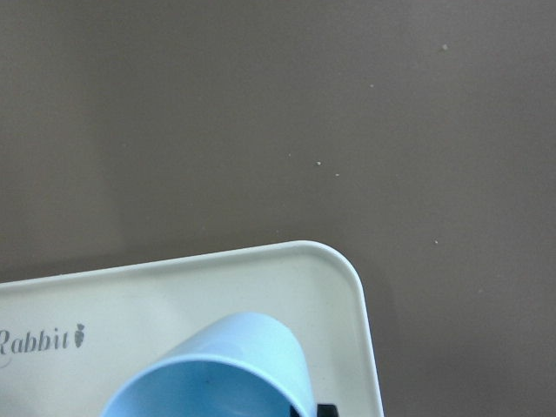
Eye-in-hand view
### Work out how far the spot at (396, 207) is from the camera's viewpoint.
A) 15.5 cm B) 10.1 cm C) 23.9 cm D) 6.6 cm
C) 23.9 cm

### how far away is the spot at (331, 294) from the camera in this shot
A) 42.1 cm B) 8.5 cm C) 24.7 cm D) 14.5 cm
C) 24.7 cm

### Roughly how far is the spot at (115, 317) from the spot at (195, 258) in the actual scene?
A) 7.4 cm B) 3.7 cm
A) 7.4 cm

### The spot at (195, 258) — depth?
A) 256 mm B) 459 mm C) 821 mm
A) 256 mm

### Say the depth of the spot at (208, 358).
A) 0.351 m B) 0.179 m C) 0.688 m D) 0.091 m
B) 0.179 m

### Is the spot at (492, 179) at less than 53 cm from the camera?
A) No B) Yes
B) Yes

